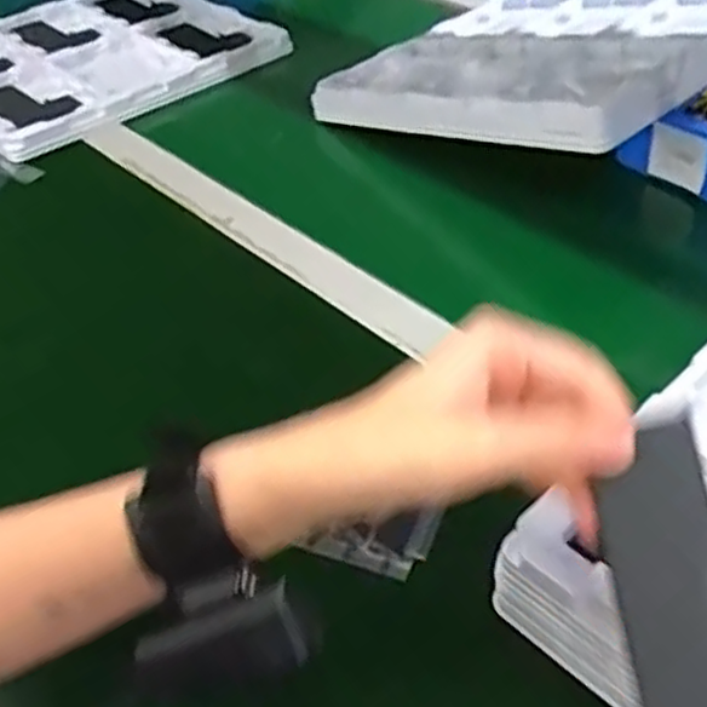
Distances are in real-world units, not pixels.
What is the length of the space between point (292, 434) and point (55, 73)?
720 millimetres

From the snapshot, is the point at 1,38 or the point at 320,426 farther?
the point at 1,38

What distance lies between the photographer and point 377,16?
61.20 inches

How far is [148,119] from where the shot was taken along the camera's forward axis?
845mm

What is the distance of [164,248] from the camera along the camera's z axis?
0.742 meters

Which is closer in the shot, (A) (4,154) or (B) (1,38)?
(A) (4,154)

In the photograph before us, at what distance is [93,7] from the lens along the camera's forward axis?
1.063 m

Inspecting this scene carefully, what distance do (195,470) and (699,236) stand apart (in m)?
0.494

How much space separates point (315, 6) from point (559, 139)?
3.622 feet

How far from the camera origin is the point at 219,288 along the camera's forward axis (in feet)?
2.488

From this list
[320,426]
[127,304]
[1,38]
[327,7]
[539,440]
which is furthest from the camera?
[327,7]

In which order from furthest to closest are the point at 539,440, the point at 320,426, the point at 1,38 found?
the point at 1,38 → the point at 320,426 → the point at 539,440

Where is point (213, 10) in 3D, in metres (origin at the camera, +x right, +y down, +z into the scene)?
(-0.152, -0.372, 0.948)

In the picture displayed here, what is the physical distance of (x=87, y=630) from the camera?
336 mm

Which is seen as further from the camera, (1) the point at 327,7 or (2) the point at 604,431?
(1) the point at 327,7

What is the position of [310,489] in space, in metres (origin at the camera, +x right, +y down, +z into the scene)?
(-0.015, 0.048, 0.295)

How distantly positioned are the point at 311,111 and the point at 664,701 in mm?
639

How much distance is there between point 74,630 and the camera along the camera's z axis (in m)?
0.332

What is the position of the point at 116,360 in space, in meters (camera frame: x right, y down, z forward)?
(-0.220, 0.007, 0.794)

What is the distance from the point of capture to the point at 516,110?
23.20 inches

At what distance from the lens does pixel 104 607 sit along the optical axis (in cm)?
32.6

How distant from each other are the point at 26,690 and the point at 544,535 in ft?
0.757

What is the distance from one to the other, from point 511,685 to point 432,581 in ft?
0.205
